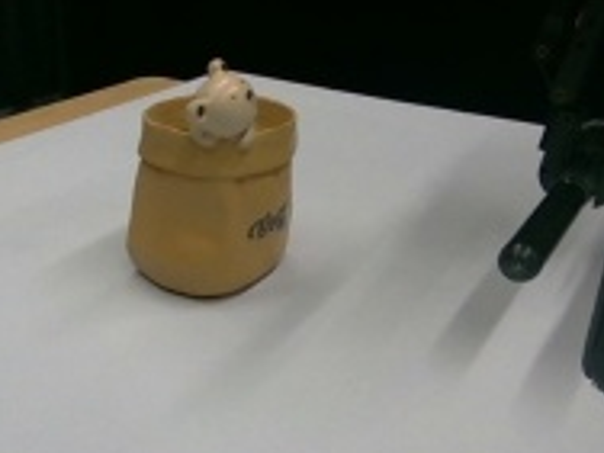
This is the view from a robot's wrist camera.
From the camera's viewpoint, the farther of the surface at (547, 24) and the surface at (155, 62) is the surface at (155, 62).
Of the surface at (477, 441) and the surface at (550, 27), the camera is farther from the surface at (550, 27).
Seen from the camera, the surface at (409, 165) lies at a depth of 52.3 centimetres.
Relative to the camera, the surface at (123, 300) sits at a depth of 32.0 centimetres.
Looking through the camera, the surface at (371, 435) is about 25.2 centimetres away.
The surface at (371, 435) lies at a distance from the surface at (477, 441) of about 3.8 centimetres.
